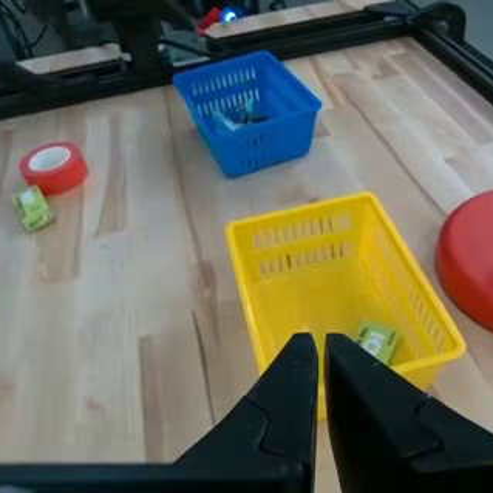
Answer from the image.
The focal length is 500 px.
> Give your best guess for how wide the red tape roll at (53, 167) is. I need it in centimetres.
approximately 5.6 centimetres
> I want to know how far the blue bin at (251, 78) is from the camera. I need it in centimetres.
approximately 55.4 centimetres
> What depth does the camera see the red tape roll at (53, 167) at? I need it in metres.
approximately 0.487 metres
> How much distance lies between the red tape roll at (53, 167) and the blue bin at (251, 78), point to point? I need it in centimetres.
approximately 23.1 centimetres
